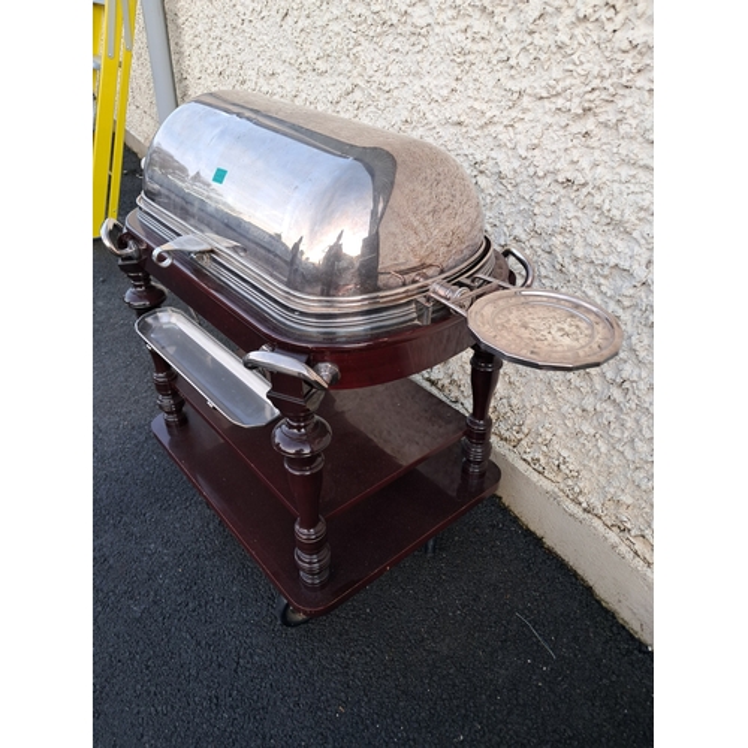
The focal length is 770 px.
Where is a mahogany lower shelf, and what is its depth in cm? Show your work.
Position in the image: (350, 518)
Opposite edges: (177, 464), (485, 497)
Apparent size = sqrt((485 - 177)^2 + (497 - 464)^2) = 310 px
Actual size: about 71.9 cm
Depth = focal length * actual size / apparent size = 770 * 71.9 / 310 = 178.6 cm
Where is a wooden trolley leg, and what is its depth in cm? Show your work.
Position in the image: (304, 470)
Opposite edges: (292, 377), (316, 587)
Apparent size = sqrt((316 - 292)^2 + (587 - 377)^2) = 211 px
Actual size: about 38.3 cm
Depth = focal length * actual size / apparent size = 770 * 38.3 / 211 = 139.8 cm
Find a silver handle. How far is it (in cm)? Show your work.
Position in the image: (293, 367)
Opposite edges: (244, 356), (338, 379)
Apparent size = sqrt((338 - 244)^2 + (379 - 356)^2) = 97 px
Actual size: about 16.0 cm
Depth = focal length * actual size / apparent size = 770 * 16.0 / 97 = 127.0 cm
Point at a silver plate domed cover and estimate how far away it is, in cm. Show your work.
Position in the image: (310, 199)
Opposite edges: (145, 157), (483, 244)
Apparent size = sqrt((483 - 145)^2 + (244 - 157)^2) = 349 px
Actual size: about 62.2 cm
Depth = focal length * actual size / apparent size = 770 * 62.2 / 349 = 137.2 cm
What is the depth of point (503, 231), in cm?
173.1
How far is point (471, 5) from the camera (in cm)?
159.5
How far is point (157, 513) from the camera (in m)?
2.04
